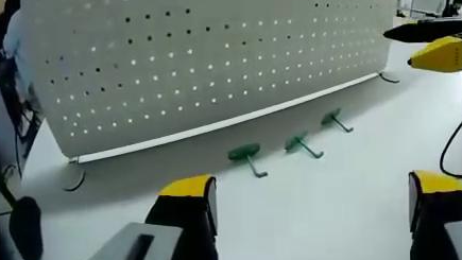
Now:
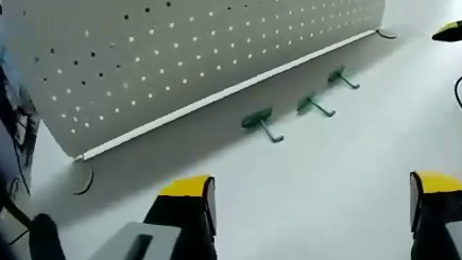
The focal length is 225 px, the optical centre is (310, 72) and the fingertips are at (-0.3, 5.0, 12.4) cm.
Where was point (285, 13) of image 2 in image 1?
[282, 53]
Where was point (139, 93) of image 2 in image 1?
[136, 113]
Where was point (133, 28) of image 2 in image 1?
[135, 52]
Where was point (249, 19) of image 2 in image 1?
[246, 56]
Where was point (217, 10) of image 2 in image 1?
[215, 44]
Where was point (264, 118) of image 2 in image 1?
[251, 154]
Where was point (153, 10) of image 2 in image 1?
[155, 38]
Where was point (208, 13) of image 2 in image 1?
[206, 47]
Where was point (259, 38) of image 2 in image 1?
[256, 76]
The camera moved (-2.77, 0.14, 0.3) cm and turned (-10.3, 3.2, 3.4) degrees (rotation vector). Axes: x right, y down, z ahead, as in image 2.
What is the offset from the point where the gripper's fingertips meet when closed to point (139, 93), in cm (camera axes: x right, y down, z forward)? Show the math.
Match in image 1: (136, 113)
Lens distortion: too large to triangulate
Depth by eye ≈ 21.6 cm
Right of the camera ≈ -21.0 cm
Down from the camera ≈ 2.6 cm
From the fingertips = (right, down, depth) - fingertips = (-21.0, 2.6, 21.6) - (-0.3, 5.0, 12.4) = (-20.7, -2.4, 9.2) cm
Would the fingertips close on that exact spot? no
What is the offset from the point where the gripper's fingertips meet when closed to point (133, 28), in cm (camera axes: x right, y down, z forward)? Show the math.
Match in image 1: (135, 52)
Lens distortion: too large to triangulate
Depth by eye ≈ 18.4 cm
Right of the camera ≈ -19.3 cm
Down from the camera ≈ -4.8 cm
From the fingertips = (right, down, depth) - fingertips = (-19.3, -4.8, 18.4) - (-0.3, 5.0, 12.4) = (-19.0, -9.8, 6.0) cm
Would the fingertips close on that exact spot? no
